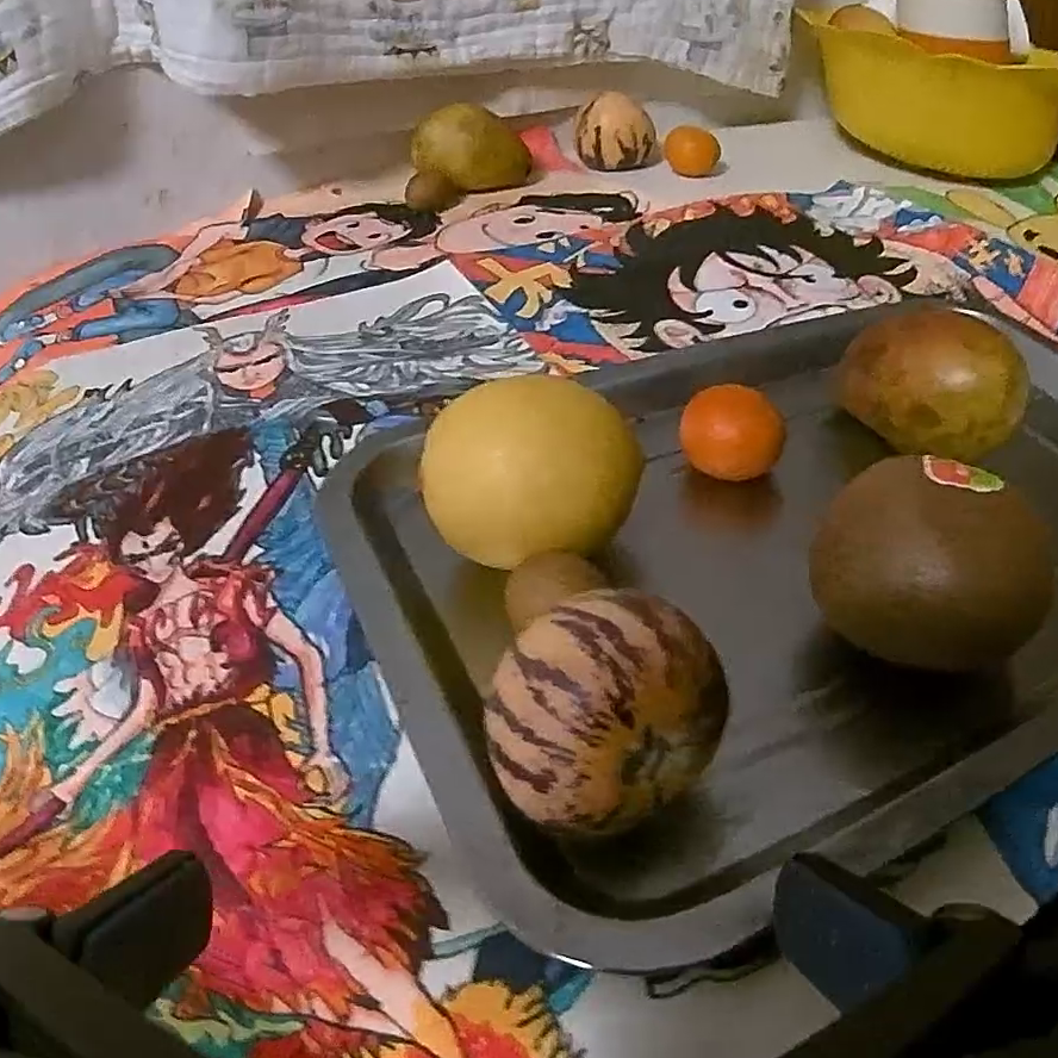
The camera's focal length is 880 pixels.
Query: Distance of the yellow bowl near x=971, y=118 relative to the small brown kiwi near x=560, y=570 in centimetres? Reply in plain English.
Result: A string stretched from the small brown kiwi near x=560, y=570 to the yellow bowl near x=971, y=118 would measure 47.4 cm.
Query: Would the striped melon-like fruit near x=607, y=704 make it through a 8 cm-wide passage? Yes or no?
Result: Yes.
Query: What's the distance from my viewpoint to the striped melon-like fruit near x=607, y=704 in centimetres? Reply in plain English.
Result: The distance from the camera to the striped melon-like fruit near x=607, y=704 is 16.4 cm.
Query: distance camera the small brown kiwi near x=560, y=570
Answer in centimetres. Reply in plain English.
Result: Measured from the camera, the small brown kiwi near x=560, y=570 is 22.0 cm away.
